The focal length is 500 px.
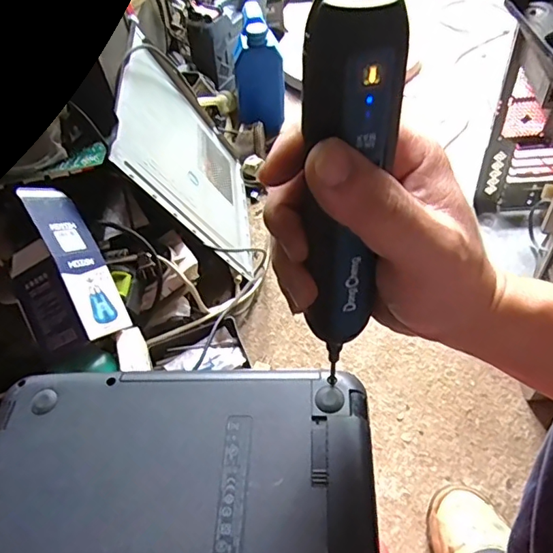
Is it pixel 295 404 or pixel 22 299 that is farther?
pixel 22 299

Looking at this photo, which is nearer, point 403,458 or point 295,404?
point 295,404

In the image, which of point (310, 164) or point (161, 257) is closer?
point (310, 164)

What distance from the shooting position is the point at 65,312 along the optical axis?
0.591 meters

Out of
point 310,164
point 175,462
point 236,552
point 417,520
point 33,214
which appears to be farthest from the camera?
point 417,520

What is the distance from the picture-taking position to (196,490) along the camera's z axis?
10.84 inches

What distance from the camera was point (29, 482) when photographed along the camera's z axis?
0.925ft

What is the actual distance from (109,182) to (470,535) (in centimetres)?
69.9

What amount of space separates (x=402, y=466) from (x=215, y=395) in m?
0.534

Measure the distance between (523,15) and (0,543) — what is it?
747mm

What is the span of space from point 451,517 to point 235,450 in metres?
0.487

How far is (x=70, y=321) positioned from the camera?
0.591m

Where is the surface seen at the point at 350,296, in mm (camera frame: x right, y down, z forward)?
(34, 9, 234)

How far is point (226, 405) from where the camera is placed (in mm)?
305

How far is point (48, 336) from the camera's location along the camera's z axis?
2.002 ft

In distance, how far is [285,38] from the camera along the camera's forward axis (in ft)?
4.294

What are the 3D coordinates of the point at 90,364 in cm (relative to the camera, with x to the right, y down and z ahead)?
(-23.4, 11.1, 63.3)

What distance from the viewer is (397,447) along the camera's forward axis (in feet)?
2.515

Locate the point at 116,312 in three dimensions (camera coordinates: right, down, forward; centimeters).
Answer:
(-20.4, 4.6, 64.1)

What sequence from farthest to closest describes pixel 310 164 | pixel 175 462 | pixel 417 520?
1. pixel 417 520
2. pixel 175 462
3. pixel 310 164

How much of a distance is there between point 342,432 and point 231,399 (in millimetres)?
69

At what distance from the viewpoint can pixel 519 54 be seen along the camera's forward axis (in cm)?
74.8

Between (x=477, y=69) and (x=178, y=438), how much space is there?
1.217 meters
